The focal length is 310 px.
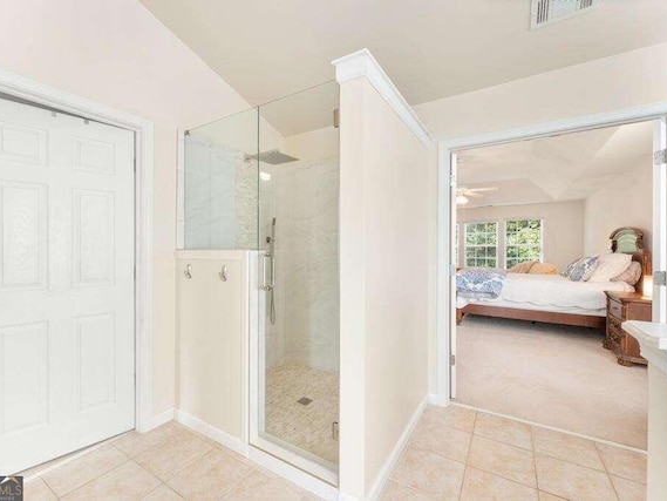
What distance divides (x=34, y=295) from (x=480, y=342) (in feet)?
14.7

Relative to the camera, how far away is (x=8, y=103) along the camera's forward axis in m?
1.58

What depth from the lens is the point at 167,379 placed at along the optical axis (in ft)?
7.10

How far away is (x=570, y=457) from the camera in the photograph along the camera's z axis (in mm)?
1880

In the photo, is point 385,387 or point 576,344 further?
point 576,344

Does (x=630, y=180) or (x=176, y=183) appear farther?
(x=630, y=180)

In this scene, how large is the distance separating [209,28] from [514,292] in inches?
190

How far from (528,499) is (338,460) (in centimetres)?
95

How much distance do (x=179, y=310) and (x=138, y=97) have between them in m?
1.48

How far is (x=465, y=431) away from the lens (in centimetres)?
213

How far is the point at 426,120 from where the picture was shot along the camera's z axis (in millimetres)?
2500

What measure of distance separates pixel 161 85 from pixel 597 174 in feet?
19.3

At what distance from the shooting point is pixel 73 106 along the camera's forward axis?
1709 mm

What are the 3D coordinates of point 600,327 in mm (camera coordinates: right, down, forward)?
(3634, 1057, 4320)

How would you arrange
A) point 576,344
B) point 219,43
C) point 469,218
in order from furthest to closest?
point 469,218 → point 576,344 → point 219,43

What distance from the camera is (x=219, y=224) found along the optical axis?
2313 mm

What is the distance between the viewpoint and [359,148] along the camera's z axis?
56.0 inches

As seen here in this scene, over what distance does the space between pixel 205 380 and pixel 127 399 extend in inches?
21.5

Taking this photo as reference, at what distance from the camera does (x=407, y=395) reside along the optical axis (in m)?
2.04

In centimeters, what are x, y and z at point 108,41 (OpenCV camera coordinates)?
(-140, -129, 186)

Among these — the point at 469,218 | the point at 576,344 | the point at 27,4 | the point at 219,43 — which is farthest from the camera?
the point at 469,218

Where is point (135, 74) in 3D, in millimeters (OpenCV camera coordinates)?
(-1317, -1165, 1993)

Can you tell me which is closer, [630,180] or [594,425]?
[594,425]
